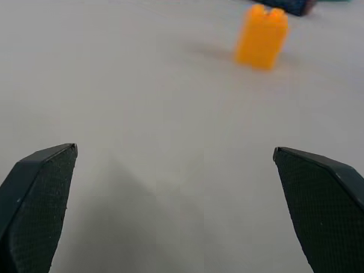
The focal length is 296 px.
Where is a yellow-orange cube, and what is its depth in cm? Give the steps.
Pixel: (262, 36)
Endpoints: (253, 67), (270, 9)
Apparent size = sqrt((270 - 253)^2 + (67 - 9)^2) = 60 px
True size: about 4.6 cm
Distance = focal length * true size / apparent size = 296 * 4.6 / 60 = 22.7 cm
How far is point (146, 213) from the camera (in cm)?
11.2
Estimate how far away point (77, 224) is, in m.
0.10
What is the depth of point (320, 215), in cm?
7.5
